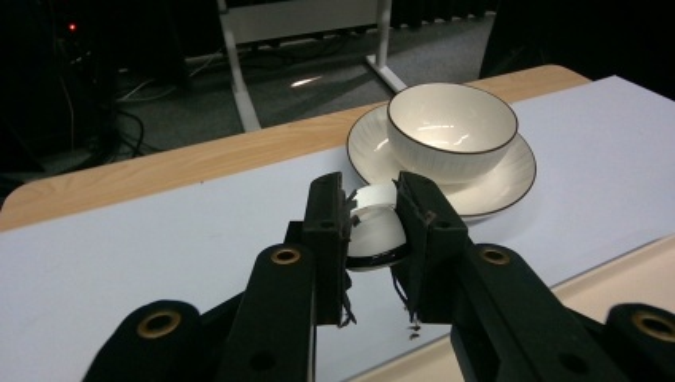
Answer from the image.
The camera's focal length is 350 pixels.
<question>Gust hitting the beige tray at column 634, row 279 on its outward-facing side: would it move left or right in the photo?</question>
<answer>left</answer>
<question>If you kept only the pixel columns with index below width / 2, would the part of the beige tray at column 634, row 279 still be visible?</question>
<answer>no</answer>
